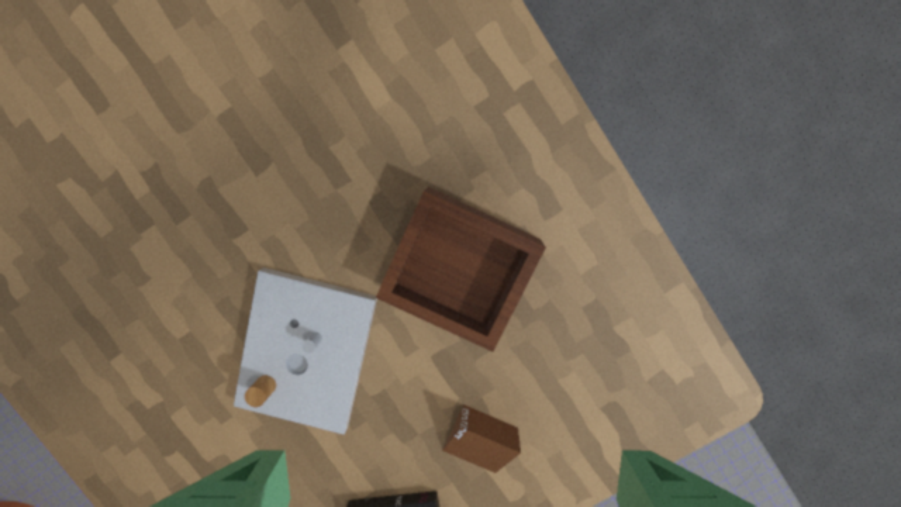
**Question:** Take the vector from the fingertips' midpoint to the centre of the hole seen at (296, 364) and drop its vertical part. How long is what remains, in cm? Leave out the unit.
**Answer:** 14.9

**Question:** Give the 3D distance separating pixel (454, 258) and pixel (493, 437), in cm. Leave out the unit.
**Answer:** 11.6

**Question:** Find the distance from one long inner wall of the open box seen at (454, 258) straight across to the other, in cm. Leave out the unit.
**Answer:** 5.7

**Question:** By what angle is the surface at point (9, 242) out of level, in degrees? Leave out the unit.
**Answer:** 0

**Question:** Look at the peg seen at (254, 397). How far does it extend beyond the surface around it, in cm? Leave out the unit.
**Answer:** 2.0

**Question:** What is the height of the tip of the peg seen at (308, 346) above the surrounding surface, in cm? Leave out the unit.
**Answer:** 1.6

